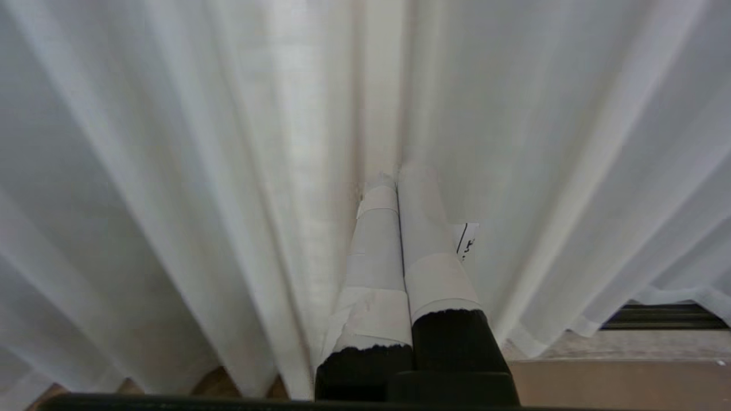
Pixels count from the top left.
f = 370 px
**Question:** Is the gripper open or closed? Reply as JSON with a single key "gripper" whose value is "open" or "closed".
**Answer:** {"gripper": "closed"}

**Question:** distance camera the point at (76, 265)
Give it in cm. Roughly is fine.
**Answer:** It's roughly 58 cm from the lens.

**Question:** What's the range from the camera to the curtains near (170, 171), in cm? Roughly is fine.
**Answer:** Close to 48 cm.

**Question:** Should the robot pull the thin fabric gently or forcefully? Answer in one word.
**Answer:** Gently

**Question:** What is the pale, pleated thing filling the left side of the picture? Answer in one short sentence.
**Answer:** It is a white curtain hanging in folds.

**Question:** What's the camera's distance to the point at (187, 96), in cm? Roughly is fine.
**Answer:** Somewhere near 33 cm.

